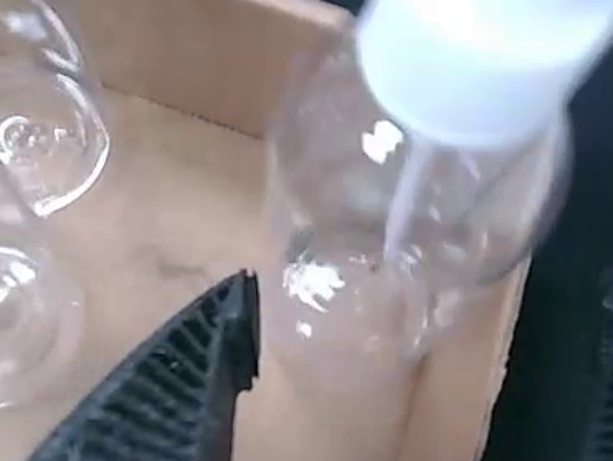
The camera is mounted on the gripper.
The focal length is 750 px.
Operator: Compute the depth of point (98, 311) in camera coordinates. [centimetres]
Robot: 17.3 cm
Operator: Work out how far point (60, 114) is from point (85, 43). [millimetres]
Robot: 20 mm
